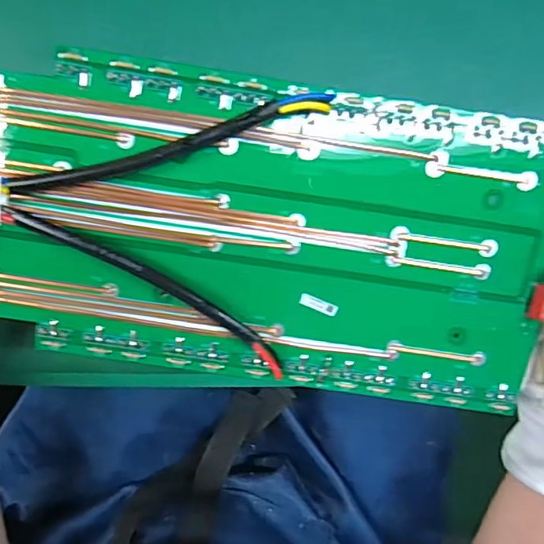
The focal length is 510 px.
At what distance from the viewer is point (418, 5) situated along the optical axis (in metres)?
0.317

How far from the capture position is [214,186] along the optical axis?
0.242 metres

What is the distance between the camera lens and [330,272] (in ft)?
0.837

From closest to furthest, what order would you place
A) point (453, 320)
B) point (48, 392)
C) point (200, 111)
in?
point (200, 111) → point (453, 320) → point (48, 392)

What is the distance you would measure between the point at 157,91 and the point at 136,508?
27.9 centimetres

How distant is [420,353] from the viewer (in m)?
0.264

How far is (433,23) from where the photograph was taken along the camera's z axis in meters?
0.318

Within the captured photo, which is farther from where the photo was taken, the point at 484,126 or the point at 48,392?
the point at 48,392

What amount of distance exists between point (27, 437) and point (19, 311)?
20.4 cm

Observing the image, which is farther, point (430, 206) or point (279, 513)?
point (279, 513)

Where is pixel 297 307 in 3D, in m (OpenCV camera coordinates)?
(0.011, 0.019, 0.255)

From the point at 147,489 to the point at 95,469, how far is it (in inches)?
1.72

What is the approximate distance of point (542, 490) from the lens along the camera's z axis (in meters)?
0.293

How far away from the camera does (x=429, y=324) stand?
0.263 meters

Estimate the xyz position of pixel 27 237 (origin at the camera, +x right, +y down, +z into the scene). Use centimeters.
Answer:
(-11.8, -1.6, 23.8)

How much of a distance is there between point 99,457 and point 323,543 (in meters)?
0.187

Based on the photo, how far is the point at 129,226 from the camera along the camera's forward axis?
0.241 m

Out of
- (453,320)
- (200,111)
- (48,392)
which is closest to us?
(200,111)

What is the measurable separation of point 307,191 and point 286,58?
109 millimetres

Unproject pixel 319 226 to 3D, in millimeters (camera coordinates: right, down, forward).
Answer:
(21, -20, 253)

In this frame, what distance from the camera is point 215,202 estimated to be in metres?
0.244

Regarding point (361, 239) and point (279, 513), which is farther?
point (279, 513)

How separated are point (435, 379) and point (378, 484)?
0.609ft
